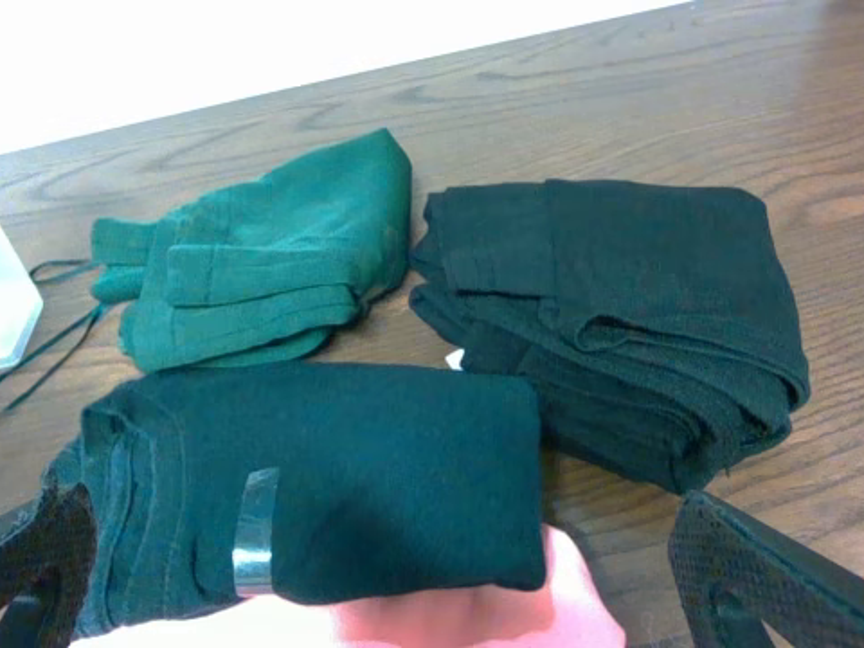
> Are you pointing at the dark teal garment at (400, 443) closely enough that the miss is under 0.02 m? Yes or no?
no
> I want to know how far the dark teal garment at (400, 443) is from the camera.
0.193 m
